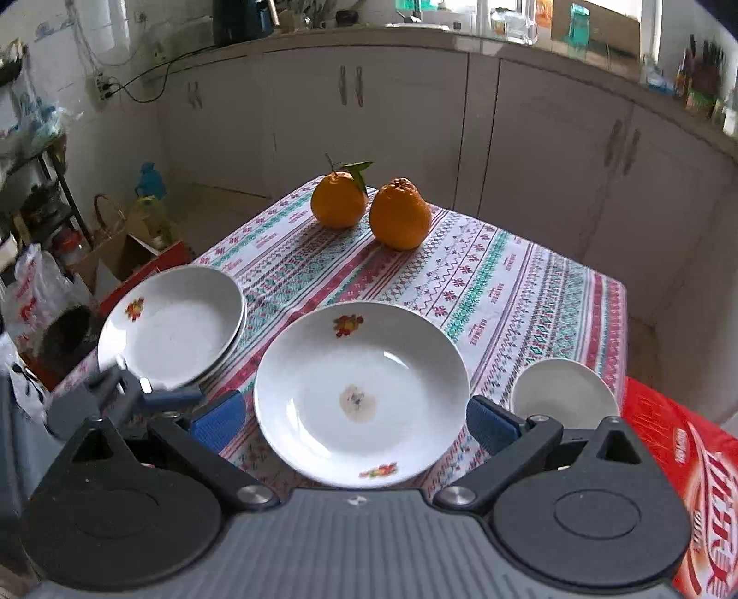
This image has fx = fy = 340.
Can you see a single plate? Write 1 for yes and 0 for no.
1
